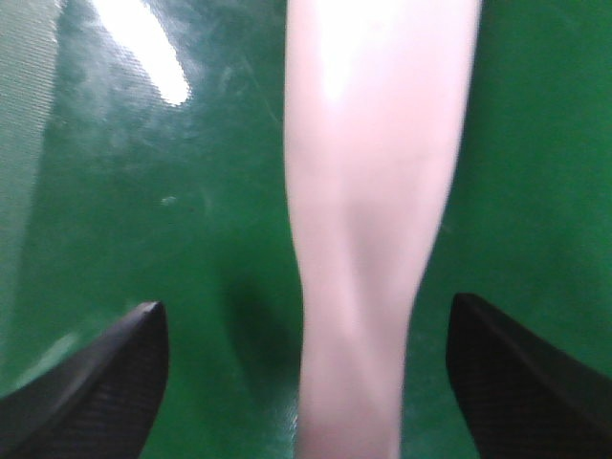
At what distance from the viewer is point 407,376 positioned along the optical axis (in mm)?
180

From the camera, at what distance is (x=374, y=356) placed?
0.353 ft

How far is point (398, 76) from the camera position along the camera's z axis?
98 mm

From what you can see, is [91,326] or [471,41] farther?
[91,326]

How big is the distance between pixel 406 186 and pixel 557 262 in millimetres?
99

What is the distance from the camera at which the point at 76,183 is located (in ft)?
0.525

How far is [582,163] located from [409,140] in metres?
0.095

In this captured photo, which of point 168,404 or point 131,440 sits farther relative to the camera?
point 168,404

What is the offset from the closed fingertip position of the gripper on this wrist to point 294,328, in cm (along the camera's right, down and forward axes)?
(-0.4, 1.2, 5.4)

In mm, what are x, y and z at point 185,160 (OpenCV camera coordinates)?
(-40, -18, 159)

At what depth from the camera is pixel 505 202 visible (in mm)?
165

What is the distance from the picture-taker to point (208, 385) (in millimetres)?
179

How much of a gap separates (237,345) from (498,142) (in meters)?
0.117

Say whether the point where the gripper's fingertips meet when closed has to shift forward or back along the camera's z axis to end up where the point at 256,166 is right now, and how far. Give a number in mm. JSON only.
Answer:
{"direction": "forward", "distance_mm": 39}

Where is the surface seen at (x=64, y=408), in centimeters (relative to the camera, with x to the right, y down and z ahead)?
(-3.6, 2.9, 7.1)

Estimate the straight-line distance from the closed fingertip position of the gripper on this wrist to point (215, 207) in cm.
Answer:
6.2

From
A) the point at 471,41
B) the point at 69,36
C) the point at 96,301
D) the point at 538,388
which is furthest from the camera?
the point at 96,301

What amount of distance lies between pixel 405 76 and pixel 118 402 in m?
0.084

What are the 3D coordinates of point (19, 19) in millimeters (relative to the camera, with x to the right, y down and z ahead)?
(-89, -61, 148)

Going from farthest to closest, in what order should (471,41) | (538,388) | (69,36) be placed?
1. (69,36)
2. (471,41)
3. (538,388)

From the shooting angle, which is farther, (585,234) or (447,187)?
(585,234)

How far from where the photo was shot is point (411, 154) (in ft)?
0.331

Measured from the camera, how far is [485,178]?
0.163 m

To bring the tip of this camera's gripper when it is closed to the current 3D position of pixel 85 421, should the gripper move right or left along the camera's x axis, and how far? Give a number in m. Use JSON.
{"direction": "left", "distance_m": 0.034}

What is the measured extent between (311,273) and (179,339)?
0.283 ft

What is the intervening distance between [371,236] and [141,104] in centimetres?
9.4

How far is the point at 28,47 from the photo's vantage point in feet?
0.492
